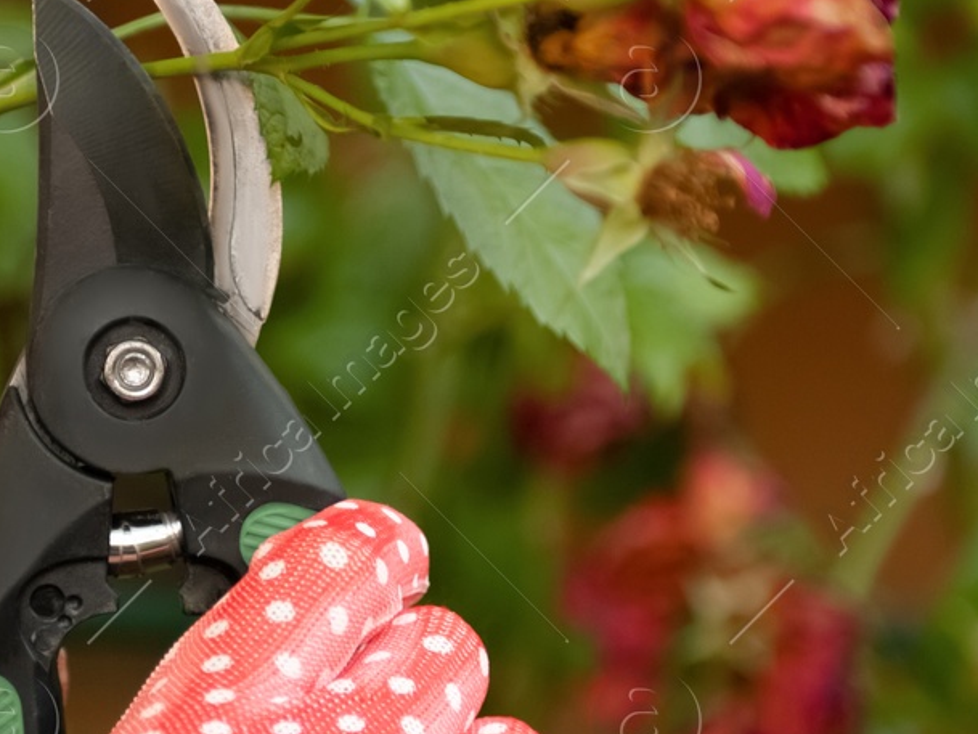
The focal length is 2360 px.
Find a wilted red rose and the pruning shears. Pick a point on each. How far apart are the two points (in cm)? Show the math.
Wilted red rose: pixel (741, 8), depth ≈ 30.4 cm
Pruning shears: pixel (129, 389), depth ≈ 32.5 cm
Gap across the image ≈ 9.4 cm
Depth gap = 32.5 − 30.4 = 2.1 cm
Straight-line distance = √(gap across the image² + depth gap²) = √(9.4² + 2.1²) = 9.6 cm
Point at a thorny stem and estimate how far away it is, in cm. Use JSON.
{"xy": [232, 63], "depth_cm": 32.5}
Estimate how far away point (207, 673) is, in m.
0.32
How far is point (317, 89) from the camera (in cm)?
33.3
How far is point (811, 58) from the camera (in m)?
0.30
